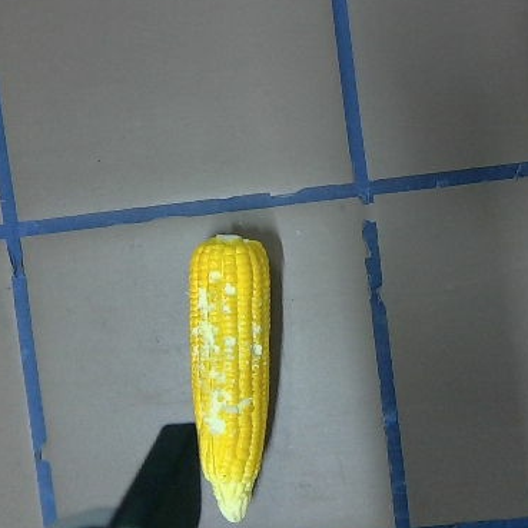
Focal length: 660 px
Q: Along the direction of approach, how far does the corn located at 231,377 lie ahead of the tips?
A: 23.4 centimeters
B: 43.9 centimeters
C: 6.6 centimeters
D: 12.5 centimeters
A: A
Q: Which way, and how far, should the hand shift sideways to be centered on the corn located at 231,377?
A: left 8.1 centimeters
B: right 8.1 centimeters
A: A
